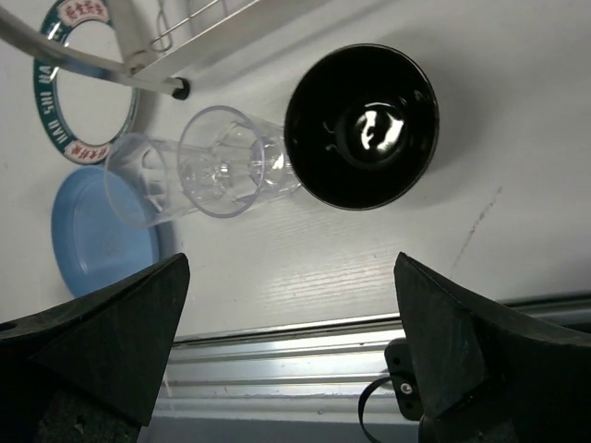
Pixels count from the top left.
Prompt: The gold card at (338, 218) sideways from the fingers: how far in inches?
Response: not in this picture

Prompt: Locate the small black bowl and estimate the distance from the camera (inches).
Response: (362, 127), 11.6 inches

